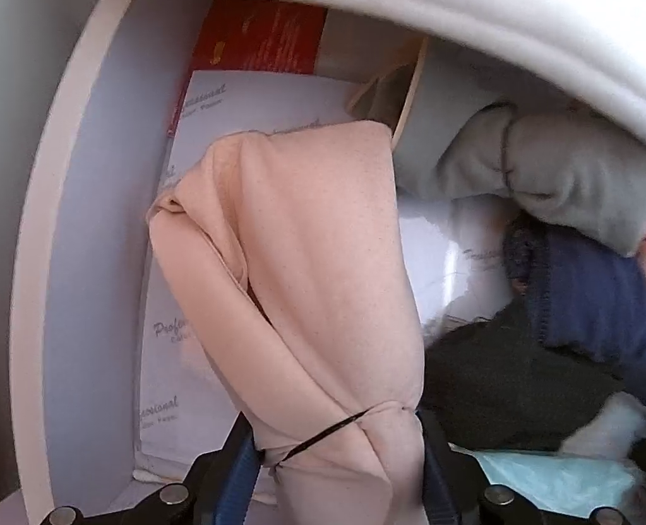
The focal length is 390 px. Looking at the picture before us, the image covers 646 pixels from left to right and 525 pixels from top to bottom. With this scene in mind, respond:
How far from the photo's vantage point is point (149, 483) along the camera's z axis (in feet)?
0.498

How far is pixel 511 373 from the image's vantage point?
0.130 meters

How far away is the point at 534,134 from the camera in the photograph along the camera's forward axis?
11.4 cm

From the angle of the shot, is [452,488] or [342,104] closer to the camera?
[452,488]

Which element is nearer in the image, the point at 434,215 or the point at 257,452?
the point at 257,452

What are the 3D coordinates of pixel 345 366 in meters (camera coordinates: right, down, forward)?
(0.005, 0.022, 0.082)

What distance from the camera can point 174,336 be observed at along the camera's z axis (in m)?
0.166

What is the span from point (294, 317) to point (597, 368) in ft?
0.416

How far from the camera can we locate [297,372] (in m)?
0.083

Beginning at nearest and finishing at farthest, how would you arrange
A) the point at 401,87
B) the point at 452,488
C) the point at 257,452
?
the point at 452,488 < the point at 257,452 < the point at 401,87

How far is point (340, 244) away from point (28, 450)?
0.409 ft

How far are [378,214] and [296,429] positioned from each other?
0.053 meters

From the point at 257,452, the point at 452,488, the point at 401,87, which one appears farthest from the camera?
the point at 401,87

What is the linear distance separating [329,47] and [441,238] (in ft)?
0.382

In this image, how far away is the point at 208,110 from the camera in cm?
18.2

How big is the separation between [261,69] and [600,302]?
0.624 feet

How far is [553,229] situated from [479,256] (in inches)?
1.67

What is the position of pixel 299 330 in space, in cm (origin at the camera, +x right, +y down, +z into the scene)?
(-0.5, 1.5, 8.4)

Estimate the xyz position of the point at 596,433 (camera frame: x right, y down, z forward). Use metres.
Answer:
(0.122, 0.072, 0.128)

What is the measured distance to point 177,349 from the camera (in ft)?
0.541

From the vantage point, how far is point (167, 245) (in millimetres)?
90

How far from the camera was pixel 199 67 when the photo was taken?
18.4cm

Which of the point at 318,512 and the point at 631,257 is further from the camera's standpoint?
the point at 631,257
